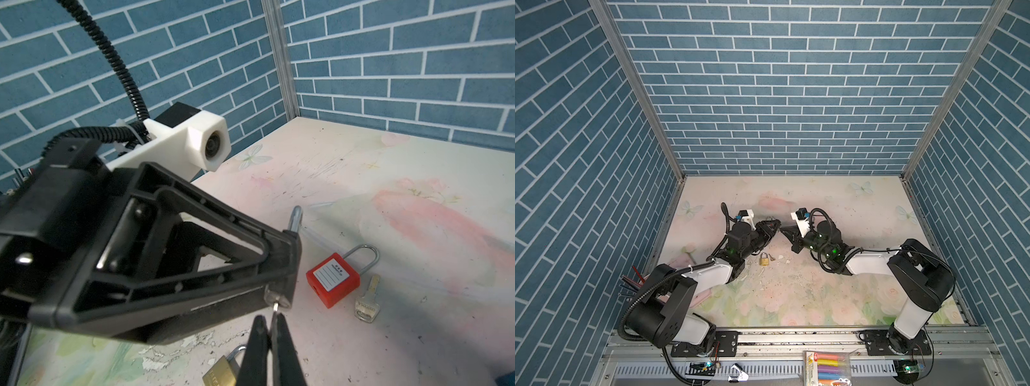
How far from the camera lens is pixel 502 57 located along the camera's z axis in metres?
0.30

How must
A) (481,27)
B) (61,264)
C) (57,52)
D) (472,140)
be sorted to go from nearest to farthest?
(61,264) < (481,27) < (472,140) < (57,52)

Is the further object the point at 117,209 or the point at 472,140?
the point at 472,140

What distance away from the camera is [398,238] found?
266mm

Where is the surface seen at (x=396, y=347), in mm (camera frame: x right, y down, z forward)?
(126, 131, 186)

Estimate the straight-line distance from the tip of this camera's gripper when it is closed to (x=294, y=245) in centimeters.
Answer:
3.5

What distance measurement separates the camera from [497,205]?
0.26 m

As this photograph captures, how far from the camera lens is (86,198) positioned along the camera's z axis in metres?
0.09

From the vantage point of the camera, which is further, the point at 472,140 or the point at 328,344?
the point at 472,140

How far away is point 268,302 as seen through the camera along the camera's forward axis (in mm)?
108

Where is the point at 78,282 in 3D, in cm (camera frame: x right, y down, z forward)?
(-5.9, 2.8, 7.3)

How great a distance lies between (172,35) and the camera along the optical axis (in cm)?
50.4

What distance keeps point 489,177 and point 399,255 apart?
0.611 ft

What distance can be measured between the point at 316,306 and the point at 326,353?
0.144ft

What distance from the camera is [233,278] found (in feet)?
0.28

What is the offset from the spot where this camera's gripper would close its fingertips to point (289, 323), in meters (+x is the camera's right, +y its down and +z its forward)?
(0.032, 0.080, 0.139)

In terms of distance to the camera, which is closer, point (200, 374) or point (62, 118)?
point (200, 374)

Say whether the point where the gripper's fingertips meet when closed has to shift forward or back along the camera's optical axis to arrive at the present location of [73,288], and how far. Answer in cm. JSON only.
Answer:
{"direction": "back", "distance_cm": 2.0}

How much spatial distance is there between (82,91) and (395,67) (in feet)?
2.03

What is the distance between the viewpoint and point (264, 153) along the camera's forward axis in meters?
0.56

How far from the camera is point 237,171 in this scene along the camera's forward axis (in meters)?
0.53

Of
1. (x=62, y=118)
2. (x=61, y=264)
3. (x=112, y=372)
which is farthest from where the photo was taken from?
(x=62, y=118)

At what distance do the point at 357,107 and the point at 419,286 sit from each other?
43.8 cm

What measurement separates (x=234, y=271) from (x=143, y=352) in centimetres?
26.4

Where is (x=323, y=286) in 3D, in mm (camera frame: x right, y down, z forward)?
(73, 96, 230)

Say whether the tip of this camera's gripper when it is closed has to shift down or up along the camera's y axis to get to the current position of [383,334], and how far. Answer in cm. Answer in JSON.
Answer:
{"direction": "down", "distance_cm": 7.2}

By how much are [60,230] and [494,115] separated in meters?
0.53
